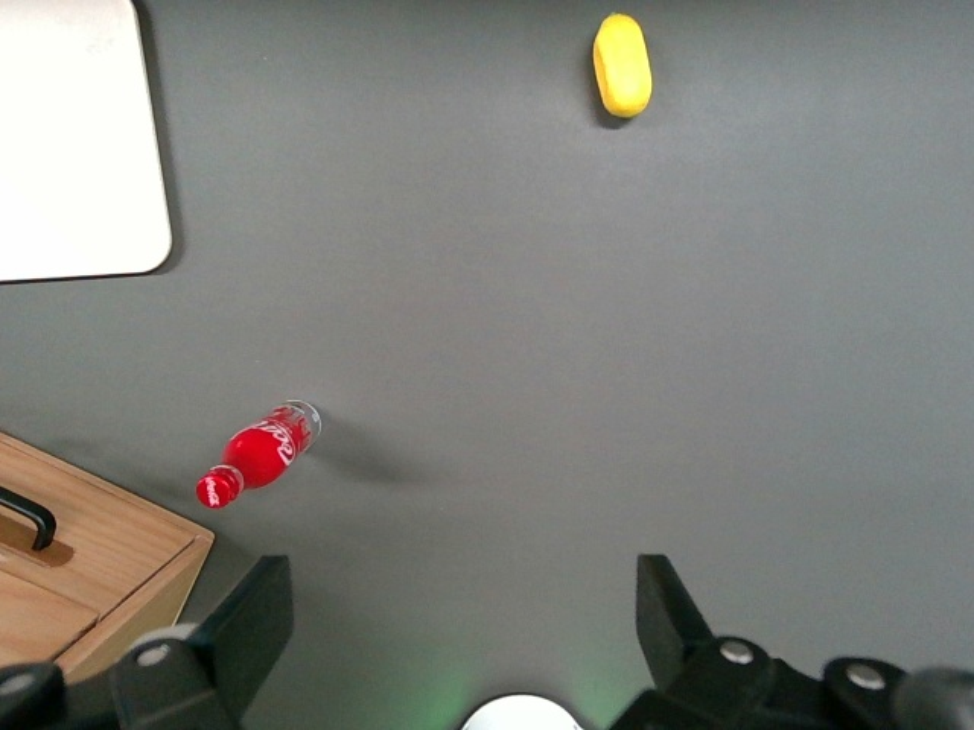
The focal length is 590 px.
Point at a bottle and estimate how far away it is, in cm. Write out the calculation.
Position in the image: (262, 449)
Edge pixels: (242, 431), (274, 480)
Apparent size = sqrt((274 - 242)**2 + (480 - 431)**2) = 59 px
Actual size ~ 5.1 cm
Depth = focal length * actual size / apparent size = 590 * 5.1 / 59 = 51.0 cm
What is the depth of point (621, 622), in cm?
66.0
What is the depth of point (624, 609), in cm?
65.7
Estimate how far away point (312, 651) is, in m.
0.66
